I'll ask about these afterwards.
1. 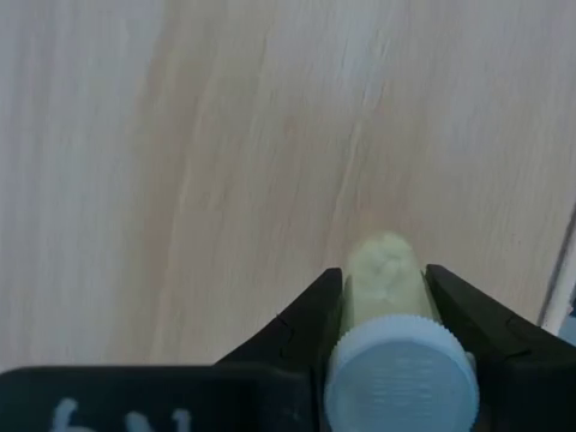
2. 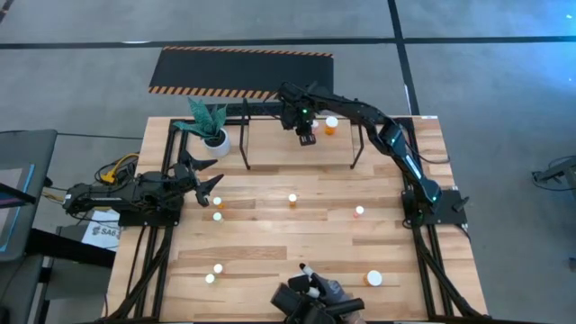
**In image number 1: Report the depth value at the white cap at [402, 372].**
5.9 centimetres

